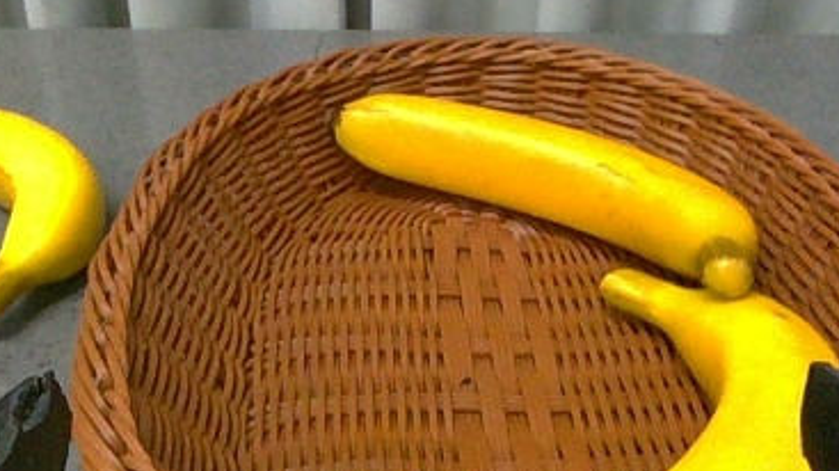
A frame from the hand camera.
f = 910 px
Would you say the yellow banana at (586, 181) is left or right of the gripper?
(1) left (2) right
(2) right
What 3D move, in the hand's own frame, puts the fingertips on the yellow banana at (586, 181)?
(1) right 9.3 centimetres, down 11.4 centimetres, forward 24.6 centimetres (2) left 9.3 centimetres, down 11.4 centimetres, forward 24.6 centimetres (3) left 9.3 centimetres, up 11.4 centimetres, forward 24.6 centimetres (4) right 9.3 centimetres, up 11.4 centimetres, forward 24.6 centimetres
(1) right 9.3 centimetres, down 11.4 centimetres, forward 24.6 centimetres
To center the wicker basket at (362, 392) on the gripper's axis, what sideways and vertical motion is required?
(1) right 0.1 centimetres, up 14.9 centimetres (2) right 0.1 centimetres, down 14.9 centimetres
(2) right 0.1 centimetres, down 14.9 centimetres
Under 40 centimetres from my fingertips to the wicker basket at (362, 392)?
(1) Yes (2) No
(1) Yes
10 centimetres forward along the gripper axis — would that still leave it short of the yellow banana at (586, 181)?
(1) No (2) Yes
(2) Yes
